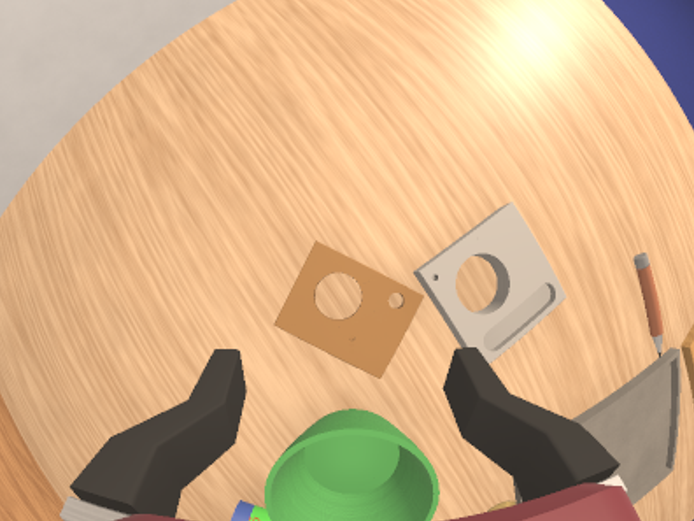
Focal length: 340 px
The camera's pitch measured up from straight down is 4 degrees.
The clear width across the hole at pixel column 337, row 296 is 3.8 centimetres.
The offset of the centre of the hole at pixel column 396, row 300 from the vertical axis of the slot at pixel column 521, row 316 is 10.4 centimetres.
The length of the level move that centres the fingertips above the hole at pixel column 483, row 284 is 10.8 centimetres.
